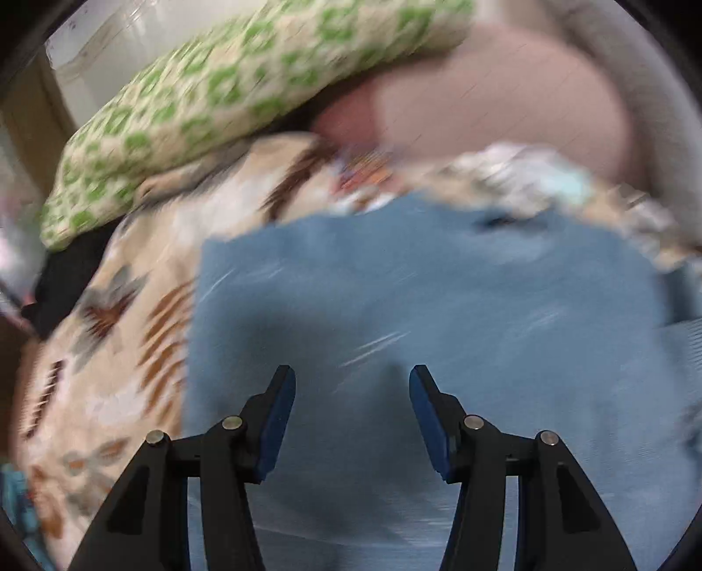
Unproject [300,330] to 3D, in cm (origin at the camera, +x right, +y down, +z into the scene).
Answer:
(-3.0, 1.7, 15.9)

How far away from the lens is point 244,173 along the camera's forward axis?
26.5 centimetres

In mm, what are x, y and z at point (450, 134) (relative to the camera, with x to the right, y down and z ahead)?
(115, -192, 251)

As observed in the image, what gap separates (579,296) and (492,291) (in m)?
0.077

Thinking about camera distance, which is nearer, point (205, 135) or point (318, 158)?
point (205, 135)

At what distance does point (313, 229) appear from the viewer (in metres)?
0.205

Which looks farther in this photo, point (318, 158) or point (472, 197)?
point (318, 158)

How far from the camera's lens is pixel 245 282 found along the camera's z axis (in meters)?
0.179

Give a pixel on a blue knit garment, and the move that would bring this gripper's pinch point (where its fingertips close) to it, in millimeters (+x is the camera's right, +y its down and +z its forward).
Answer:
(438, 307), offset (55, -31, 29)

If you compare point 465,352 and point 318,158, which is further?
point 318,158

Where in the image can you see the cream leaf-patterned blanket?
(109, 351)

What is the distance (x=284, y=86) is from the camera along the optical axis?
0.636ft

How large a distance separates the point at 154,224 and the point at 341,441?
32.3 centimetres

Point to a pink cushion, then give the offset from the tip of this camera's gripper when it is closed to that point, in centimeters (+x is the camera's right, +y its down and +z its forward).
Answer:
(504,101), offset (17.8, -26.6, 7.6)

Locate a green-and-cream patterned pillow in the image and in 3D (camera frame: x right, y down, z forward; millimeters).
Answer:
(241,88), at (-103, -203, 180)

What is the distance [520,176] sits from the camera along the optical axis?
0.224m

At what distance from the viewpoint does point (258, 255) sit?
194 mm

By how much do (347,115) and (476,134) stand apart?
0.154 m

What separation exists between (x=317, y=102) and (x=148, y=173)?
0.232 meters

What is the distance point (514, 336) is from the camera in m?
0.142

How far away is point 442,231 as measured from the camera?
0.194 m
